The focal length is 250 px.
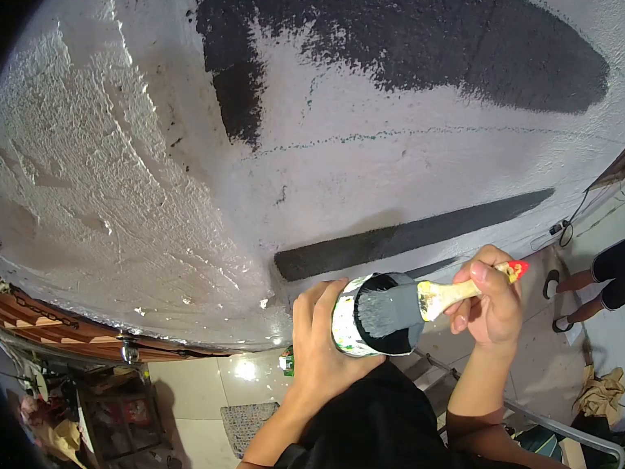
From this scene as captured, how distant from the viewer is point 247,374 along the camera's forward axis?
127.8 cm

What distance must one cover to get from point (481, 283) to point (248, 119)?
0.733 feet

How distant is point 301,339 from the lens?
264 millimetres

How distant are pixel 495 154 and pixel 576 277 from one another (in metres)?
2.583

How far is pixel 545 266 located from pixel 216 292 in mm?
2591

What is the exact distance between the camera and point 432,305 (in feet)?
0.634

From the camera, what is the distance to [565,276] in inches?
54.13

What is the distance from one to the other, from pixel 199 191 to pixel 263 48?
9.1 centimetres

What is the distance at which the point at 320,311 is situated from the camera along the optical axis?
9.62 inches

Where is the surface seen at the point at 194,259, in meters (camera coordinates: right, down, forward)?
(-0.107, 0.022, 0.208)

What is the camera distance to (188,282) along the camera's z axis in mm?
246

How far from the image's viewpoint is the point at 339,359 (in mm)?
247

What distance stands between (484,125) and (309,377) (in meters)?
0.326

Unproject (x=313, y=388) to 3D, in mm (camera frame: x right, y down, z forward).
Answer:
(-5, 172, 244)

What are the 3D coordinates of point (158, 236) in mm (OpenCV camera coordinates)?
(-117, 2, 164)

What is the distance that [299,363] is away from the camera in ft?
0.852

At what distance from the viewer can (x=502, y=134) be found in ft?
0.656
